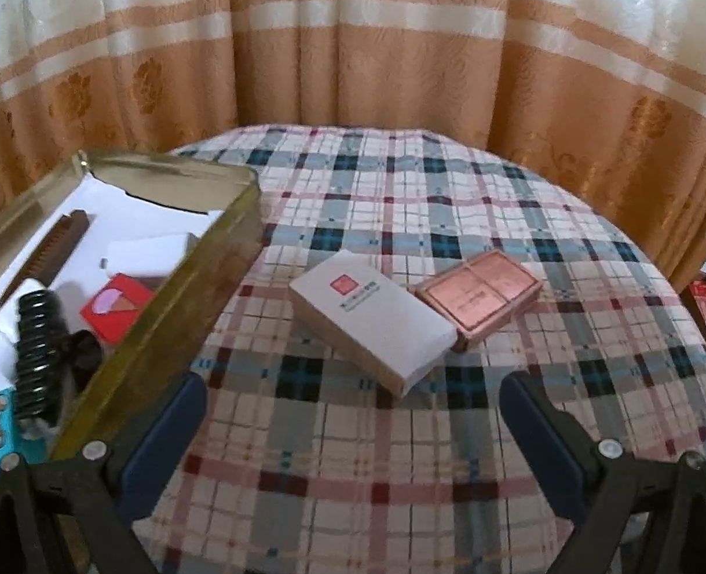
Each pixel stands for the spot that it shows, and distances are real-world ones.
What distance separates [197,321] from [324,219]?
0.12m

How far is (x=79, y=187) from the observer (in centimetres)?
23.4

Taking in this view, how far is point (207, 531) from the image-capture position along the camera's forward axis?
0.11 meters

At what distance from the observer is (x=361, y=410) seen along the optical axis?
15.7 centimetres

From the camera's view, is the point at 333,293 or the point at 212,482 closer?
the point at 212,482

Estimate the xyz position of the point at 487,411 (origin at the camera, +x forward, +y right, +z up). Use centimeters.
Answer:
(15.6, 6.5, -6.1)

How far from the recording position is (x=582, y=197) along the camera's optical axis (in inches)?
19.25

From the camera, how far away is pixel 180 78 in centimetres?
40.3

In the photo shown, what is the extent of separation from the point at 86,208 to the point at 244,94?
26.2cm

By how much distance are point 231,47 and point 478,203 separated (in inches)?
13.48

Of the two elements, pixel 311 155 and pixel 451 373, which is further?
pixel 311 155

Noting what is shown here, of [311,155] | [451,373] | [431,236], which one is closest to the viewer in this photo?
[451,373]

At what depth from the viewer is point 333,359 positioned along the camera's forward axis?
17.6cm

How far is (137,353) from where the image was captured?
120mm

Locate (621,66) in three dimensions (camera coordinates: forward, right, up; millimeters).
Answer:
(315, 380, 305)

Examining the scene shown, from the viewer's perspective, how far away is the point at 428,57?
32.9 cm

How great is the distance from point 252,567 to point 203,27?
0.49 meters

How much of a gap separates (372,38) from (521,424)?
38.5cm

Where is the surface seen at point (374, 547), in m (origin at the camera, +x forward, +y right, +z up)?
(0.113, 0.009, -0.104)

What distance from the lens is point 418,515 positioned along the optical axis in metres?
0.12

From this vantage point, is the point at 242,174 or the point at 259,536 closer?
the point at 259,536

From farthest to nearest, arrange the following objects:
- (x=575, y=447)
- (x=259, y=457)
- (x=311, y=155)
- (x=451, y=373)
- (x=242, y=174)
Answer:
(x=311, y=155), (x=242, y=174), (x=451, y=373), (x=259, y=457), (x=575, y=447)

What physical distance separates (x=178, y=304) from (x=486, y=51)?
36.3 cm
